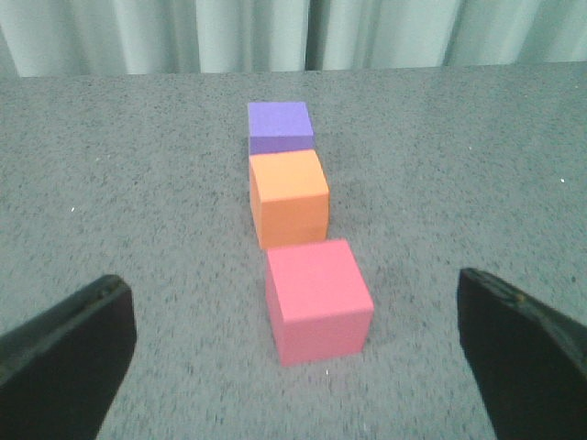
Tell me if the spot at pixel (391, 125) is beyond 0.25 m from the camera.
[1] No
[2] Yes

[2]

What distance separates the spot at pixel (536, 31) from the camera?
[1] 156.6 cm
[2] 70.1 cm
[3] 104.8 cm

[2]

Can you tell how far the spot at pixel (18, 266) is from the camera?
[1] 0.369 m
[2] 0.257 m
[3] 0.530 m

[1]

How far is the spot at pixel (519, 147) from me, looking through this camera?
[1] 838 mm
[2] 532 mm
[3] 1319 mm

[2]

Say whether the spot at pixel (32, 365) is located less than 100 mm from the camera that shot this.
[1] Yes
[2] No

[1]

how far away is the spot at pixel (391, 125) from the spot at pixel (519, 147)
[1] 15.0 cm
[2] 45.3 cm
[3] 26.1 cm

[1]

